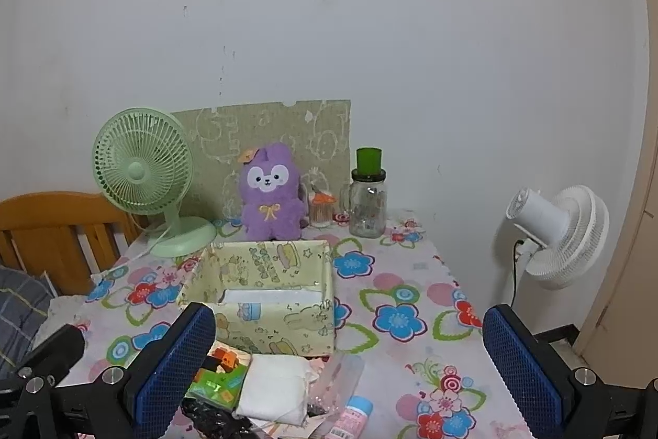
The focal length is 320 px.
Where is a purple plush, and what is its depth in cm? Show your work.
Pixel: (272, 191)
Endpoints: (241, 195), (298, 190)
Size in the image = √((298 − 241)² + (195 − 190)²) = 57 px
Actual size ≈ 12.8 cm
Distance = focal length × actual size ÷ size in the image = 320 × 12.8 ÷ 57 = 71.9 cm
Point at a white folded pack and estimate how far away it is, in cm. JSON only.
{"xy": [275, 387], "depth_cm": 31.1}
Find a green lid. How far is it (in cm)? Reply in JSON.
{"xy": [369, 161], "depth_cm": 64.6}
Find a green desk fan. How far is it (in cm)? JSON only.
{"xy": [147, 180], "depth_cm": 51.2}
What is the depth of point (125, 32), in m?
0.56
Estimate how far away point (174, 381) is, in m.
0.07
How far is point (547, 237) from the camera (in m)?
0.70
